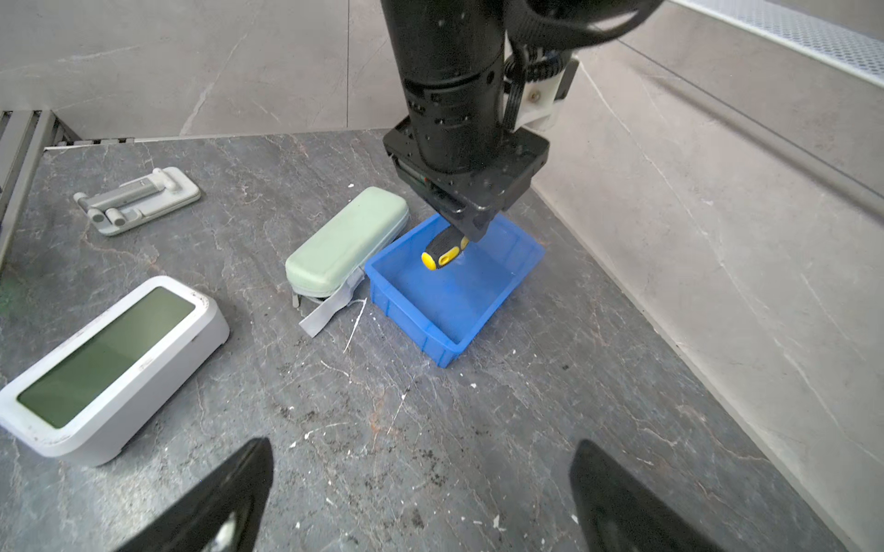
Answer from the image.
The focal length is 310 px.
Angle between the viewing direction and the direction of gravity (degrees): 40
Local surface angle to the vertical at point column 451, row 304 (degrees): 88
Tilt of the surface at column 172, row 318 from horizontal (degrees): 4
